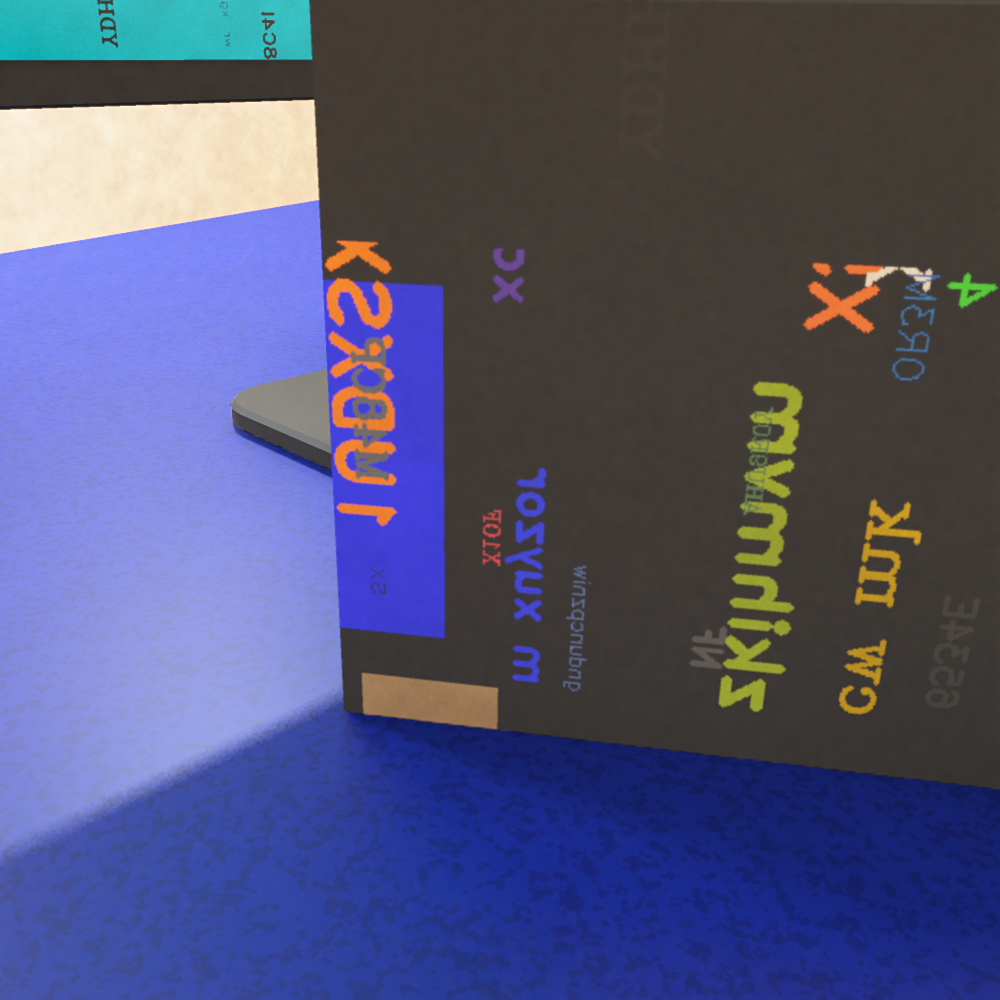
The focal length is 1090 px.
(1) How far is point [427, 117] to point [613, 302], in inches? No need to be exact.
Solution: 2in.
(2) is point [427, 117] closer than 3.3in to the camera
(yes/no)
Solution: No.
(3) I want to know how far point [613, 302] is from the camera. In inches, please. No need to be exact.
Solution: 8in.
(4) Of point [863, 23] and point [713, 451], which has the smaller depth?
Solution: Point [863, 23].
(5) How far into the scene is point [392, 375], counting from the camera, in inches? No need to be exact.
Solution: 9in.
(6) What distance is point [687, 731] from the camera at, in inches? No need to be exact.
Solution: 10in.
